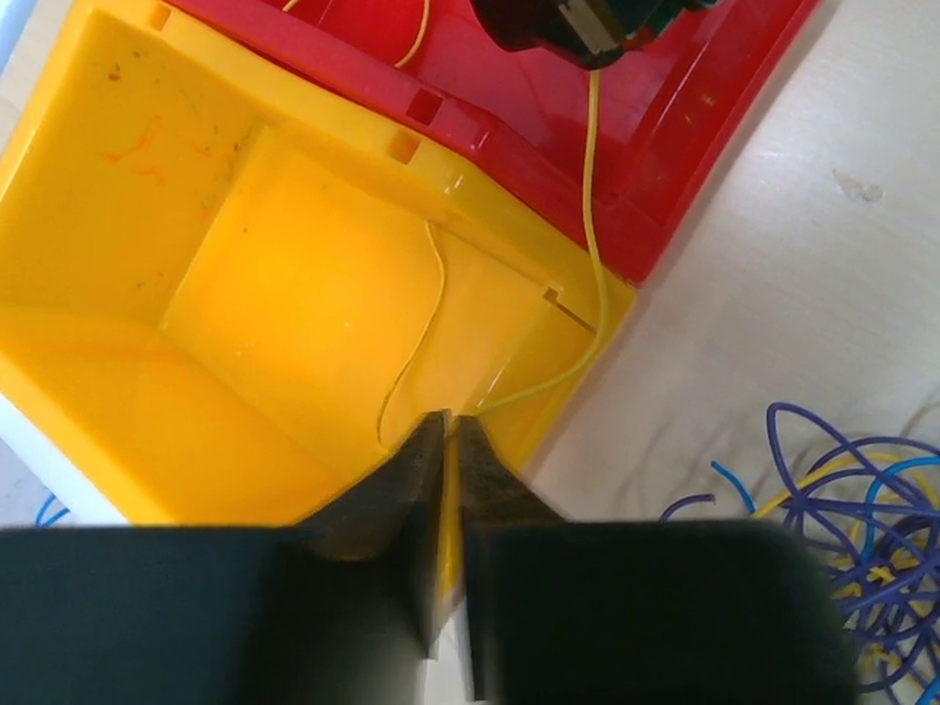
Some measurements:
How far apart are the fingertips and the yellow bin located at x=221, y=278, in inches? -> 6 in
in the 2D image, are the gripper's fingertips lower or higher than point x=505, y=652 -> higher
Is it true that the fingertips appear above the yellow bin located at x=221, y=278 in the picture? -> no
